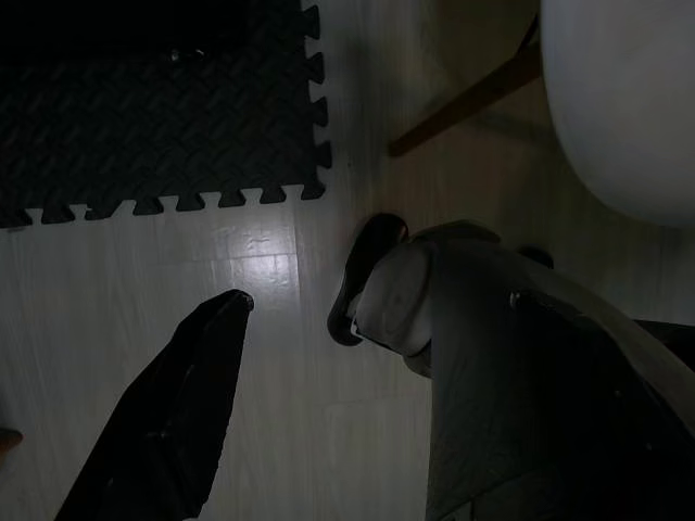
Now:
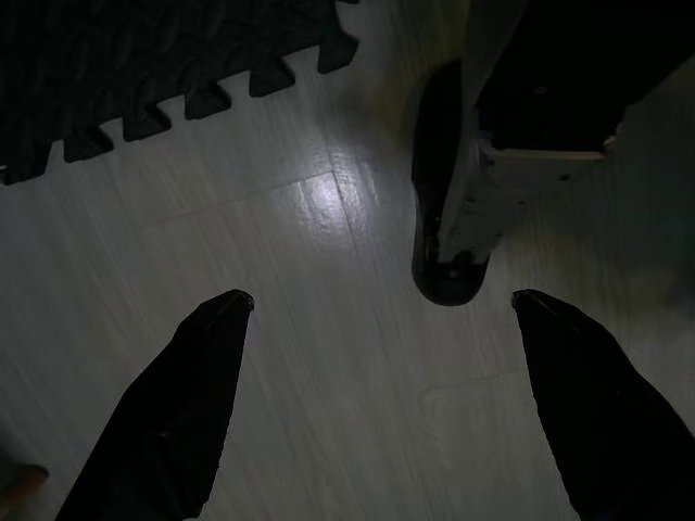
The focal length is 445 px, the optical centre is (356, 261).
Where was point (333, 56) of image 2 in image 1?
[311, 192]
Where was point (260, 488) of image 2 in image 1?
hidden
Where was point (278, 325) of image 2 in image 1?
hidden
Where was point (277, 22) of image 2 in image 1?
[284, 170]
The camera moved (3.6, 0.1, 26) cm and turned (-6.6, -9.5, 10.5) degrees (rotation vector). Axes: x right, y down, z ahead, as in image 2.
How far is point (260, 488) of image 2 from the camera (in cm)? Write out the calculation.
Same point in image 1: hidden, so can't triangulate
Estimated depth ≈ 56.6 cm
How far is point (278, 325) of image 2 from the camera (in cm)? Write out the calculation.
Same point in image 1: hidden, so can't triangulate
Estimated depth ≈ 48.6 cm
